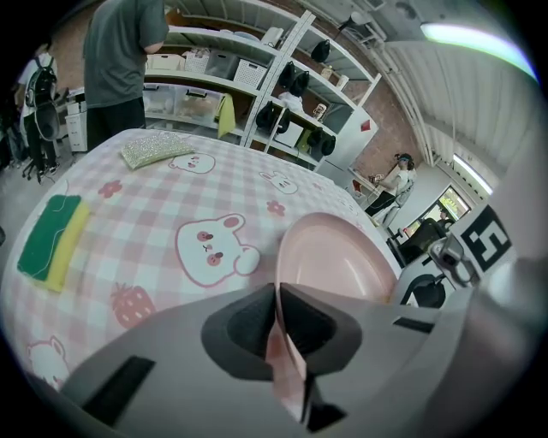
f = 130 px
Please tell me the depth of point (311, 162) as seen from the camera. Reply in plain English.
Depth: 1.55 meters.
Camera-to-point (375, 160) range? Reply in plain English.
That's 2.27 meters.
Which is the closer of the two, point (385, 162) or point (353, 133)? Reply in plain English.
Pretty sure it's point (353, 133).
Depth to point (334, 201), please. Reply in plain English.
The camera is 0.35 meters from point (334, 201).
